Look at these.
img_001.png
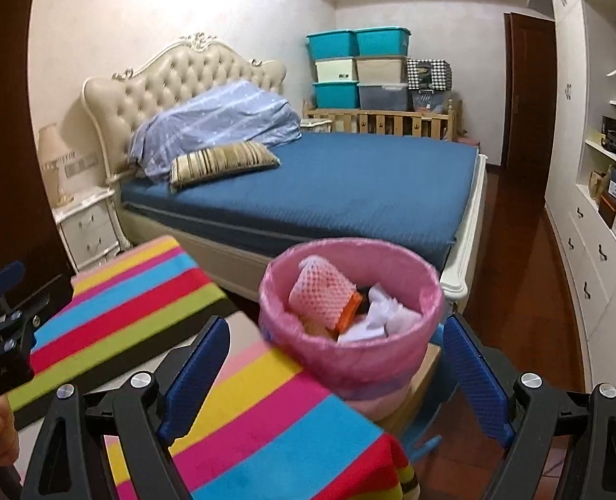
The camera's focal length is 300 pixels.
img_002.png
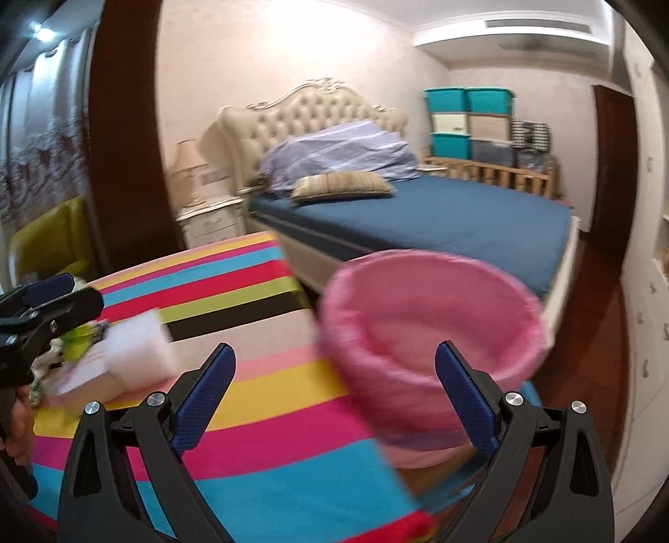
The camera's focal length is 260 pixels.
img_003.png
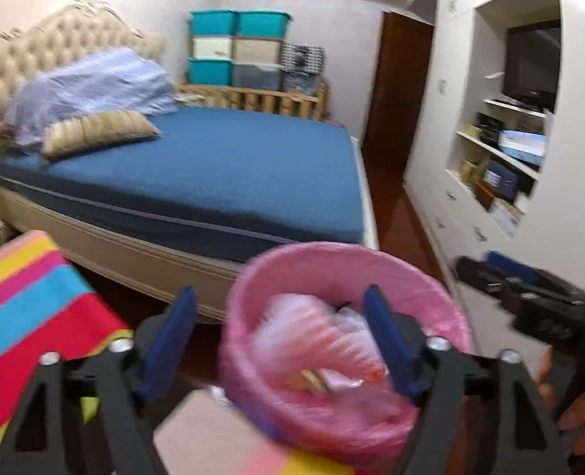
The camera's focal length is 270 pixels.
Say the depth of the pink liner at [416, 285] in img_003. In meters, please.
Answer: Approximately 0.292 m.
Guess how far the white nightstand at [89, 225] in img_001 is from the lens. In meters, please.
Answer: That's 1.381 m.
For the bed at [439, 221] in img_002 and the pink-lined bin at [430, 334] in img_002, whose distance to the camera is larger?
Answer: the bed
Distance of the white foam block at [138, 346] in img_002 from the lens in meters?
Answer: Around 0.173 m.
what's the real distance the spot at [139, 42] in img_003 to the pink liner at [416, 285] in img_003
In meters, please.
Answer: Estimated: 2.806 m.
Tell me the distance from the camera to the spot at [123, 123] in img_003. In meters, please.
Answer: Its depth is about 0.947 m.
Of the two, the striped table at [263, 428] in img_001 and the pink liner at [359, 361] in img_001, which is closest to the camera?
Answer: The striped table, I think.
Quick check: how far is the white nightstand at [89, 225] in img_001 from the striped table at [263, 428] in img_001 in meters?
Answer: I'd say 1.702 m.
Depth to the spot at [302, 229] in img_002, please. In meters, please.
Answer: The depth is 1.305 m.
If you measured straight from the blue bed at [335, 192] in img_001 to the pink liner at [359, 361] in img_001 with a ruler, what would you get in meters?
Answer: The distance is about 0.886 m.
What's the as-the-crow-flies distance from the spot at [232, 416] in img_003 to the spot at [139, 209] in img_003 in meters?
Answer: Around 0.719 m.
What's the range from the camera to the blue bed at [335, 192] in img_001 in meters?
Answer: The blue bed at [335, 192] in img_001 sits about 1.107 m away.
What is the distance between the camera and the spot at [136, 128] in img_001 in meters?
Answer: It's 1.701 m away.
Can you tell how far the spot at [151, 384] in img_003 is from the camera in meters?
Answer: Its depth is about 0.064 m.
